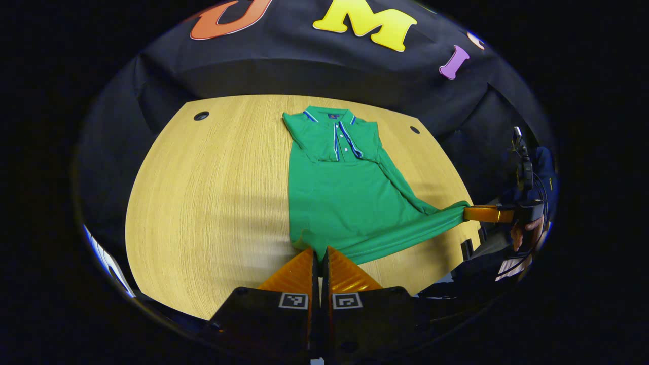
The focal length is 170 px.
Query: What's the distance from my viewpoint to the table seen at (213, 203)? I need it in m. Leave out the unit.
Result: 0.235
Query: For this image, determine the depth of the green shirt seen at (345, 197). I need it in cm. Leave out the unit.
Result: 30.1
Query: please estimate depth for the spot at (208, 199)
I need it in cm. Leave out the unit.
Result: 23.6
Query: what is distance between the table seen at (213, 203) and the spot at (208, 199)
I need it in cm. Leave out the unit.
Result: 1.3
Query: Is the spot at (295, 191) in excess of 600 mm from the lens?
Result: no
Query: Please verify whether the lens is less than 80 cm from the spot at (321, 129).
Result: yes
